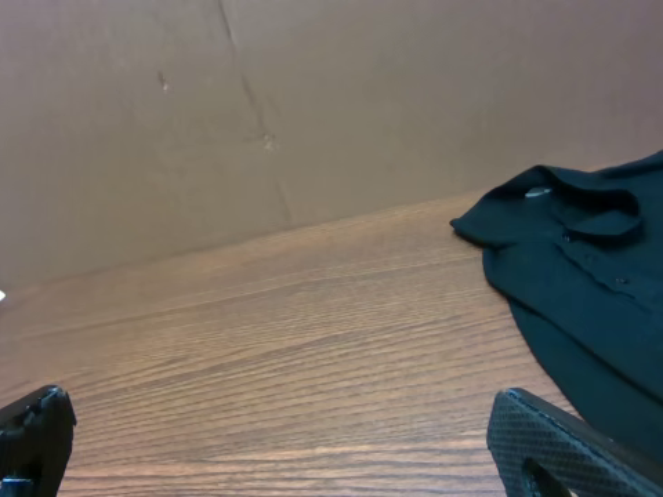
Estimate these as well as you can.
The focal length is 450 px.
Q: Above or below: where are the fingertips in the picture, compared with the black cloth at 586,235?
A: below
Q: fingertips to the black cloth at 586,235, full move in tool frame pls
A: 26.6 centimeters to the right / 8.1 centimeters down / 28.8 centimeters forward
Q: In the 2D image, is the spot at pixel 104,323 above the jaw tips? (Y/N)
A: Y
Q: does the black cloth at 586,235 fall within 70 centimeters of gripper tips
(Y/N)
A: Y
